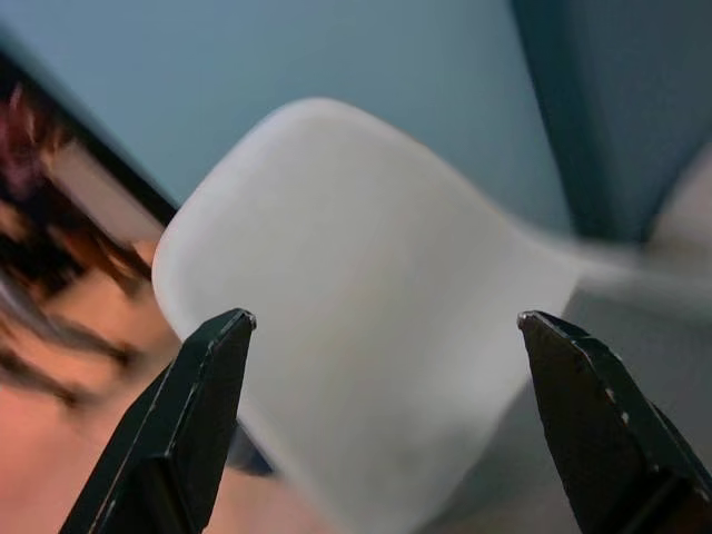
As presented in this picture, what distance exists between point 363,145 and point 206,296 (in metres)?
0.199

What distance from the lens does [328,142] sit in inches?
16.72

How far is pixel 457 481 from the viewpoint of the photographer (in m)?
0.416

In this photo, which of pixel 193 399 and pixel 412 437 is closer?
pixel 193 399

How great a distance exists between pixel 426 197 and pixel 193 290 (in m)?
0.239

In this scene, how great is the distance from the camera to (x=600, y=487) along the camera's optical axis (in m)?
0.077

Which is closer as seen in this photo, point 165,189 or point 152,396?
point 152,396

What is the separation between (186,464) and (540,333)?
0.076 m

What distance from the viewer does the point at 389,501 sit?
40.1 cm

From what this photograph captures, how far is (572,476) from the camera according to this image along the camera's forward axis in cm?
8.6

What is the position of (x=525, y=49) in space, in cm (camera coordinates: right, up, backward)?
(18.3, 23.8, -49.6)

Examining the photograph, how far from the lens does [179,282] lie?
37.4 cm

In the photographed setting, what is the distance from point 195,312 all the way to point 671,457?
13.90 inches

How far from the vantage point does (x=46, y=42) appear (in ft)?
1.182

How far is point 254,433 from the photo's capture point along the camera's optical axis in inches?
14.48

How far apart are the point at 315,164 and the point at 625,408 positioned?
0.380 metres

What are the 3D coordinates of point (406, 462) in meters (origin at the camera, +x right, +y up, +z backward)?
(0.044, -0.182, -0.421)

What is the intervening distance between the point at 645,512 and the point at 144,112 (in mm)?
447

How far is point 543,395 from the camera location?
0.327 ft

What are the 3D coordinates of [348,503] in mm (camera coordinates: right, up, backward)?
(-9, -203, -387)

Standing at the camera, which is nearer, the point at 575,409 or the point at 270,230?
the point at 575,409
